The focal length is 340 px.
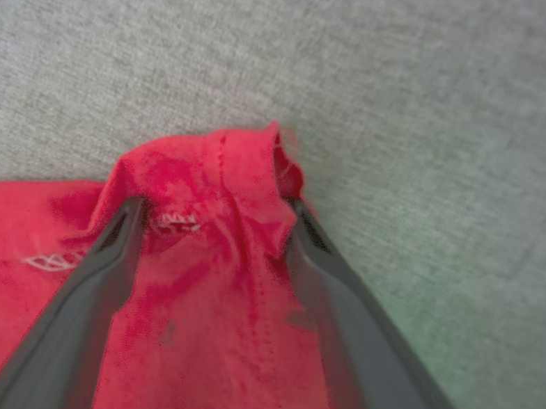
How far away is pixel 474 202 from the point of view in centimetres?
9.4

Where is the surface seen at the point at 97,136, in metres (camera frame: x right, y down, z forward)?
(-0.049, -0.019, 0.088)

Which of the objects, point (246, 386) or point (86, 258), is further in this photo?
point (246, 386)

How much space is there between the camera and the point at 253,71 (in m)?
0.087

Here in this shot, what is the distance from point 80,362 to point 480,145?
0.102 m

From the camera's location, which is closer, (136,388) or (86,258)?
(86,258)

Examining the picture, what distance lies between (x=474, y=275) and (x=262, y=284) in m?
0.054

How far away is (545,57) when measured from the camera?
3.51 inches

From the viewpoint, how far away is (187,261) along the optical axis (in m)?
0.096

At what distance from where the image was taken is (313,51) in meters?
0.087

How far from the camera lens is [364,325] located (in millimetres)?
72

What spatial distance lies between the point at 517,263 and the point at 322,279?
5.3 centimetres

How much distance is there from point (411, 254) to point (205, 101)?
6.7 cm

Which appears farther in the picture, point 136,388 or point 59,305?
point 136,388

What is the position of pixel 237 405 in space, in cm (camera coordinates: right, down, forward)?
(-1.1, 6.0, 10.3)

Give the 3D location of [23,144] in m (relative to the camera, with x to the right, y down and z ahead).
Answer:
(-0.074, -0.018, 0.088)

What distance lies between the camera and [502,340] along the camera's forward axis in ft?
0.334

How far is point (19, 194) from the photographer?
0.089 metres

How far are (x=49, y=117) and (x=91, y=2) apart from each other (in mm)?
35

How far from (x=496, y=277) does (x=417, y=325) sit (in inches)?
0.91

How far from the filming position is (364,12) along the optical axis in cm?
8.6
